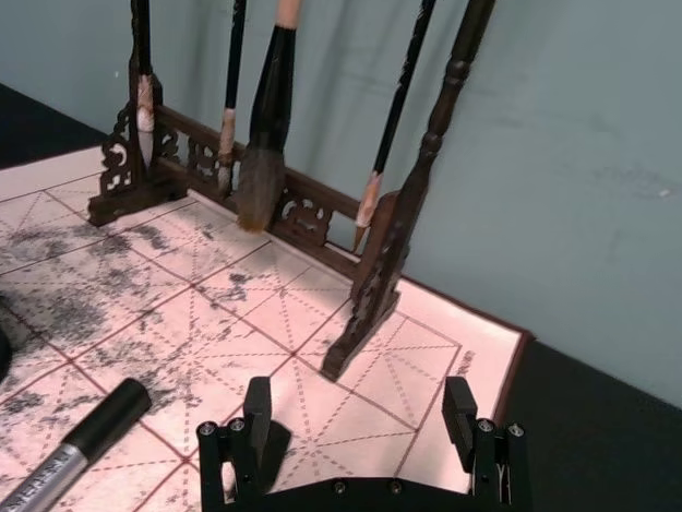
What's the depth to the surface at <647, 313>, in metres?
0.344 metres

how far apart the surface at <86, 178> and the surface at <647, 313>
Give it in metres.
0.523 metres

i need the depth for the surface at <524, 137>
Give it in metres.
0.333 metres

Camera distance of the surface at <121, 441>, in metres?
0.229 metres

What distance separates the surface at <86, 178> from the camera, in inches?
16.8 inches

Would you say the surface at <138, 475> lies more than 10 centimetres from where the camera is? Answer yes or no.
Yes

